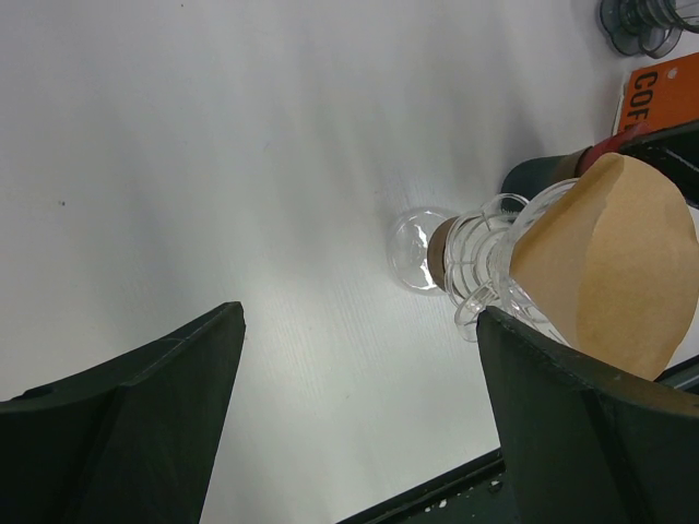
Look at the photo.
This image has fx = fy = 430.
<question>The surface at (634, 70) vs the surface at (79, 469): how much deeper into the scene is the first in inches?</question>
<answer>16.1 in</answer>
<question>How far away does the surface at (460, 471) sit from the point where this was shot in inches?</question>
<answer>18.5 in</answer>
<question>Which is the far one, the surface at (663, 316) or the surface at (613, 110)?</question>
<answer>the surface at (613, 110)</answer>
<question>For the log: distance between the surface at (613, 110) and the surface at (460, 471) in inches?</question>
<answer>17.4 in</answer>
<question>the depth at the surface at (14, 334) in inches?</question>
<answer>13.8 in</answer>
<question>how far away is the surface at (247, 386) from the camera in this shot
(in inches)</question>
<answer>15.8 in</answer>
